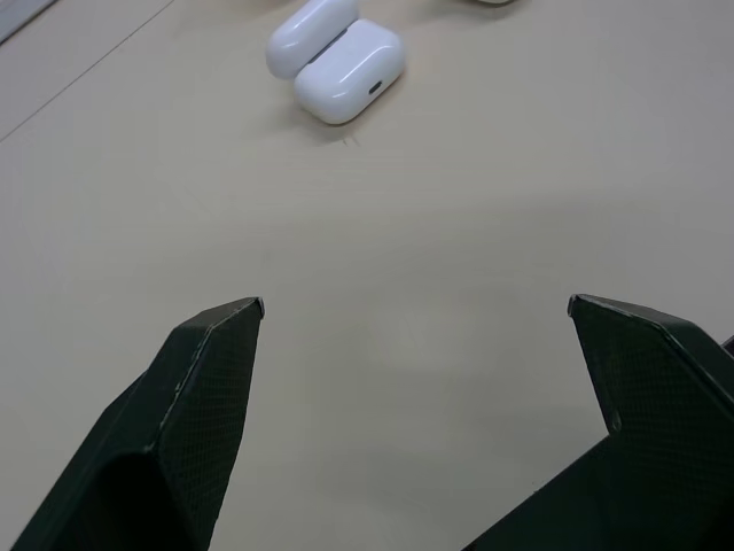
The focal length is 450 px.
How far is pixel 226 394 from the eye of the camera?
76mm

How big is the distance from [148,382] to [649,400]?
0.077 metres

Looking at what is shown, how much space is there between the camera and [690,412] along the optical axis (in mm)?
64

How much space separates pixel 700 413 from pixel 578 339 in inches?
1.36

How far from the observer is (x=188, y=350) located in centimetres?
6.9

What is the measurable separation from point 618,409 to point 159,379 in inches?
3.02

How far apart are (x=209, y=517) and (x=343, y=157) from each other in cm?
15.7

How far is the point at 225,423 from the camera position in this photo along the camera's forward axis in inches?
2.94

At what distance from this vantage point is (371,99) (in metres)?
0.197

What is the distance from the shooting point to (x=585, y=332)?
0.307 ft

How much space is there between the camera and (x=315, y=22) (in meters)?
0.190

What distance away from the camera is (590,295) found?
0.104 m

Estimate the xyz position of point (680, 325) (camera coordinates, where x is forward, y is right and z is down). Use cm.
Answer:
(7.3, 5.1, 0.8)

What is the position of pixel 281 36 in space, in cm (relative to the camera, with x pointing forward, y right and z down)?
(19.1, -3.6, -10.3)

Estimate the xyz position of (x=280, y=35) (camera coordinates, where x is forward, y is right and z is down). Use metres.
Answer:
(0.191, -0.036, -0.103)

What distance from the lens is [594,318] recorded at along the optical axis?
0.090 meters
